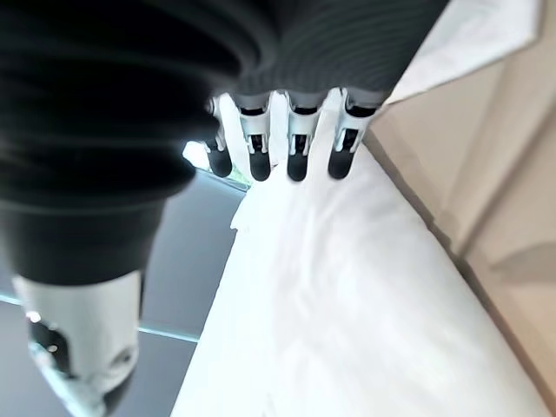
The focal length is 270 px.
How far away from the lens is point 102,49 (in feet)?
0.146

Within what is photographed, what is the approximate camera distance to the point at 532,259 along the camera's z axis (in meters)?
0.155

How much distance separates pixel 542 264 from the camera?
0.150 m

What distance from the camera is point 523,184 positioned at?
0.163 metres

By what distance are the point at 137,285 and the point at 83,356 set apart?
0.88 inches

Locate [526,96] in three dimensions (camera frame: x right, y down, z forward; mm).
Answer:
(157, -75, 163)

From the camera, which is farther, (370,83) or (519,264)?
(519,264)

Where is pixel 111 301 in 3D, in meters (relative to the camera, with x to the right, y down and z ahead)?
(-0.039, 0.021, 0.071)

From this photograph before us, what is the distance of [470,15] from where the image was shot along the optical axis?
188 millimetres

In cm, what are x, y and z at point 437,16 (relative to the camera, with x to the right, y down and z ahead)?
(4.0, -4.8, 6.3)

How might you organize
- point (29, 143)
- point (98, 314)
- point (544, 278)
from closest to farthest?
point (29, 143)
point (98, 314)
point (544, 278)

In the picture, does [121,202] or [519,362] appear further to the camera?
[519,362]

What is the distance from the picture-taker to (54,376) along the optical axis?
74mm

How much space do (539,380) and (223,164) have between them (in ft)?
0.716

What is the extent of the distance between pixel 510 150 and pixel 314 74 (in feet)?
0.557

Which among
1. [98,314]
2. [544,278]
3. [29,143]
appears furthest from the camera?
[544,278]

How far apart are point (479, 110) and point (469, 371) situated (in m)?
0.176

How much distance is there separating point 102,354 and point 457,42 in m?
0.290

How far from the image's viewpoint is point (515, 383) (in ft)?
0.489

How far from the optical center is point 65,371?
73 millimetres

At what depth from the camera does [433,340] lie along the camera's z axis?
0.609 ft

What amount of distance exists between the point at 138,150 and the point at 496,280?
219mm
